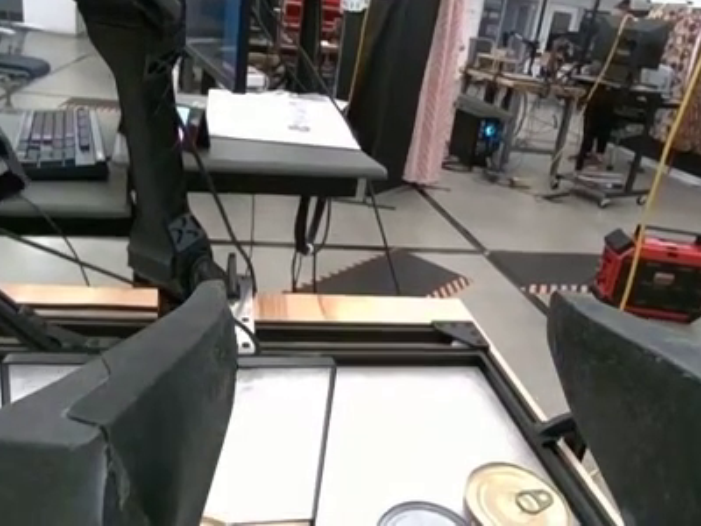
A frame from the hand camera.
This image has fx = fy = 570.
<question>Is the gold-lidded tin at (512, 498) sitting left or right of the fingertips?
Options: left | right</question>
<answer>right</answer>
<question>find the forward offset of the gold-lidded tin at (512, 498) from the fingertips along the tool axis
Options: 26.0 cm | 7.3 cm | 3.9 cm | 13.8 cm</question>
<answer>26.0 cm</answer>
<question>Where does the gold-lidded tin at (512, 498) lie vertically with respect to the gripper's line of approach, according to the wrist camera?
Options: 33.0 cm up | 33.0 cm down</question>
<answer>33.0 cm down</answer>
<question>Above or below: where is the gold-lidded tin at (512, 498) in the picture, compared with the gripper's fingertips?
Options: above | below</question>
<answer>below</answer>
